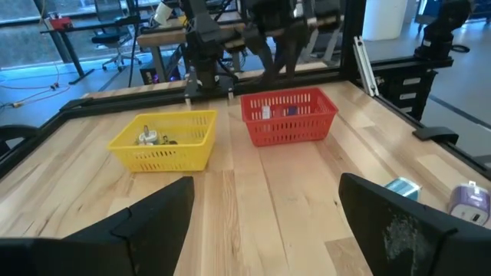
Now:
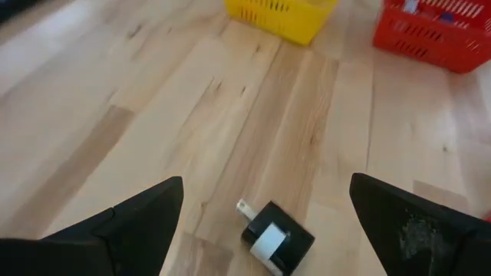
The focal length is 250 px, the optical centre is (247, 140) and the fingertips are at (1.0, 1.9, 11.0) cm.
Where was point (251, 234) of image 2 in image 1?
out of view
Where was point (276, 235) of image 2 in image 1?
out of view
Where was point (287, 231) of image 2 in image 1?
out of view
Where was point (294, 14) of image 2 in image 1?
[185, 153]
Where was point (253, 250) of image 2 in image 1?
out of view
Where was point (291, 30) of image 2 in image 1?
[187, 164]
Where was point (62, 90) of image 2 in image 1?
out of view
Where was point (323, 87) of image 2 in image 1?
[227, 197]
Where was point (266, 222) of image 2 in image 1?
out of view
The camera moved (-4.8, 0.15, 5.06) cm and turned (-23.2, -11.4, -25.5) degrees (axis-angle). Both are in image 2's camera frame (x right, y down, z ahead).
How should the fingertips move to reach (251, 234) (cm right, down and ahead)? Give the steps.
Match in image 1: out of view, so can't triangulate
Depth by eye ≈ 15.9 cm
Right of the camera = (x - centre x) · depth / focal length = (251 - 247) · 15.9 / 250 = 0.3 cm
Down from the camera = (y - centre y) · depth / focal length = (234 - 140) · 15.9 / 250 = 6.0 cm
Offset = (right, down, depth) - fingertips = (0.3, 6.0, 15.9) - (1.0, 1.9, 11.0) = (-0.7, 4.1, 4.9) cm
Would closing now pinch that exact spot? no
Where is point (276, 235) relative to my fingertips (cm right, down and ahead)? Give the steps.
Match in image 1: out of view, so can't triangulate
Depth by eye ≈ 15.5 cm
Right of the camera = (x - centre x) · depth / focal length = (276 - 247) · 15.5 / 250 = 1.8 cm
Down from the camera = (y - centre y) · depth / focal length = (235 - 140) · 15.5 / 250 = 5.9 cm
Offset = (right, down, depth) - fingertips = (1.8, 5.9, 15.5) - (1.0, 1.9, 11.0) = (0.8, 4.0, 4.5) cm
Would closing now pinch that exact spot? no
